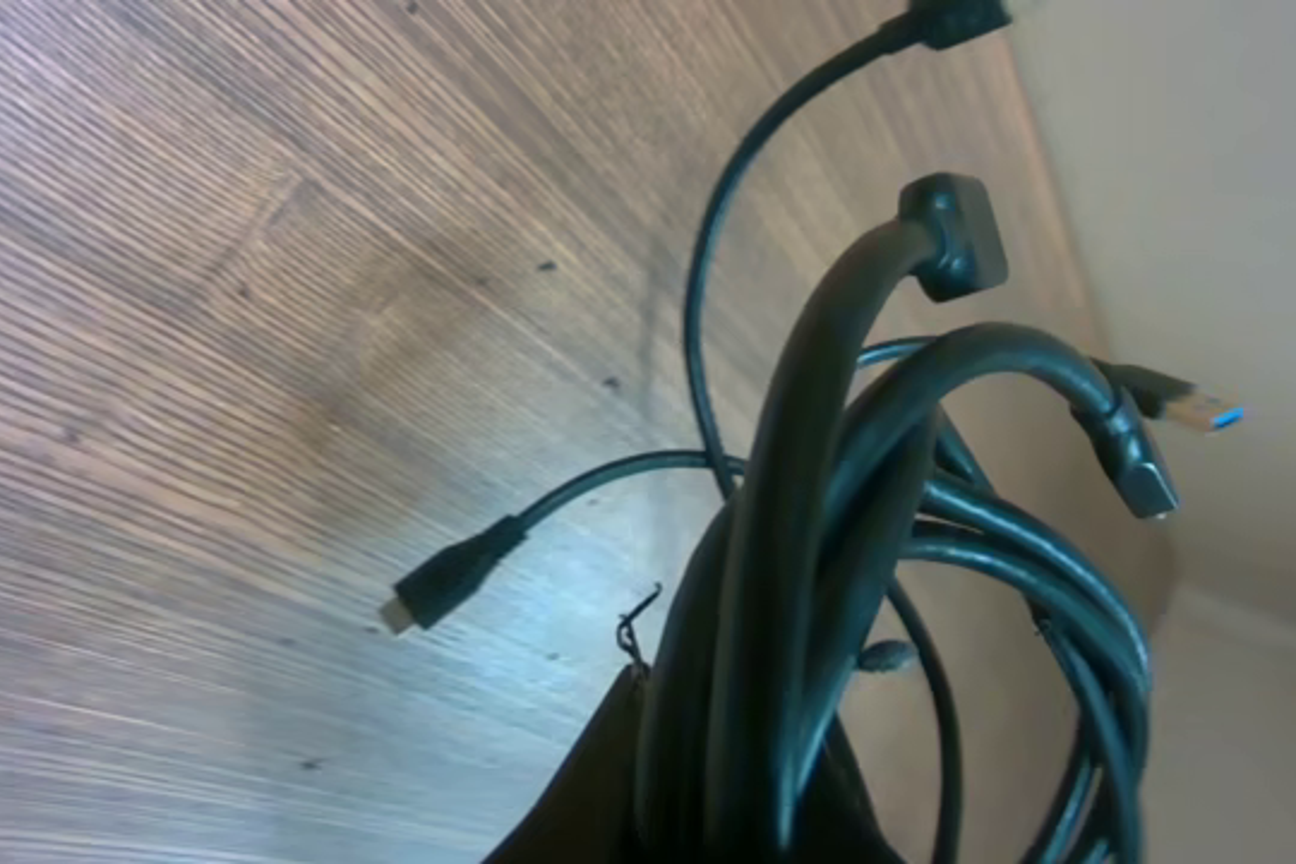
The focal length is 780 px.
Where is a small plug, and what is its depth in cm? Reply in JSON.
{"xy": [447, 577], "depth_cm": 26.4}
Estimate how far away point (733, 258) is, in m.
0.313
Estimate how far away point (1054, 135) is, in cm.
43.9
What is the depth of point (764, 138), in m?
0.295
